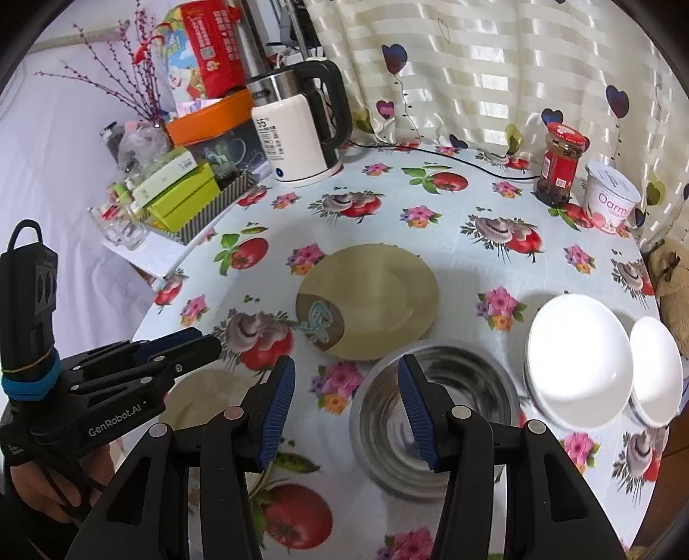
Seen from the camera, pixel x=448, y=116 lies at a depth of 0.403 metres.
Weighing pixel x=317, y=503 against pixel x=172, y=301 for camera distance, the nearer is pixel x=317, y=503.
The z-distance from the camera to pixel x=372, y=139 is 0.536 metres.
